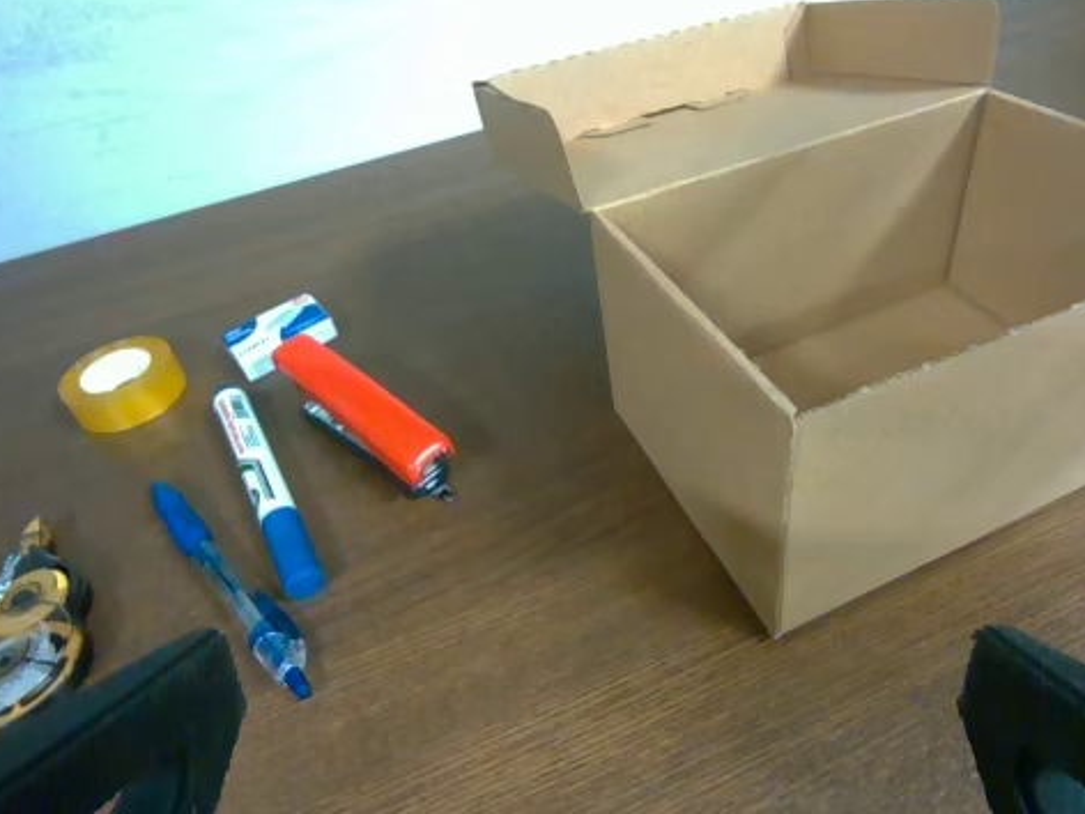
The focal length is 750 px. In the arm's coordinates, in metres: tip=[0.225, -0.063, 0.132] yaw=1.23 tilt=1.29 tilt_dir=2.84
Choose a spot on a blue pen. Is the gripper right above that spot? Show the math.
Blue pen: at (274, 640)
Going straight down, the gripper lands: below the picture
Offset right in the picture ≈ -0.133 m
Offset up in the picture ≈ 0.089 m
Picture right, in the arm's axes = (cos(yaw), sin(yaw)) = (cos(1.23), sin(1.23)) = (0.334, 0.942)
Picture up, in the arm's axes = (-sin(yaw), cos(yaw)) = (-0.942, 0.334)
Move = offset right · picture right + offset up · picture up = -0.133 · (0.334, 0.942) + 0.089 · (-0.942, 0.334) = (-0.128, -0.096) m
Target = tip + move = (0.225, -0.063) + (-0.128, -0.096) = (0.097, -0.159) m
Distance to move = √((-0.128)² + (-0.096)²) = 0.160 m
Lined up (within 0.02 m)? 0.160 ≥ 0.02, so no
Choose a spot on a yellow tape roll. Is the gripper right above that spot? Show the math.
Yellow tape roll: at (120, 387)
Going straight down, the gripper lands: below the picture
Offset right in the picture ≈ -0.258 m
Offset up in the picture ≈ 0.227 m
Picture right, in the arm's axes = (cos(yaw), sin(yaw)) = (cos(1.23), sin(1.23)) = (0.334, 0.942)
Picture up, in the arm's axes = (-sin(yaw), cos(yaw)) = (-0.942, 0.334)
Move = offset right · picture right + offset up · picture up = -0.258 · (0.334, 0.942) + 0.227 · (-0.942, 0.334) = (-0.300, -0.167) m
Target = tip + move = (0.225, -0.063) + (-0.300, -0.167) = (-0.075, -0.230) m
Distance to move = √((-0.300)² + (-0.167)²) = 0.343 m
Lined up (within 0.02 m)? 0.343 ≥ 0.02, so no
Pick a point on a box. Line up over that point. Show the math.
Box: at (939, 286)
Going straight down, the gripper lands: below the picture
Offset right in the picture ≈ 0.154 m
Offset up in the picture ≈ 0.278 m
Picture right, in the arm's axes = (cos(yaw), sin(yaw)) = (cos(1.23), sin(1.23)) = (0.334, 0.942)
Picture up, in the arm's axes = (-sin(yaw), cos(yaw)) = (-0.942, 0.334)
Move = offset right · picture right + offset up · picture up = 0.154 · (0.334, 0.942) + 0.278 · (-0.942, 0.334) = (-0.210, 0.238) m
Target = tip + move = (0.225, -0.063) + (-0.210, 0.238) = (0.015, 0.175) m
Distance to move = √((-0.210)² + 0.238²) = 0.317 m
Lined up already (within 0.02 m)? 0.317 ≥ 0.02, so no
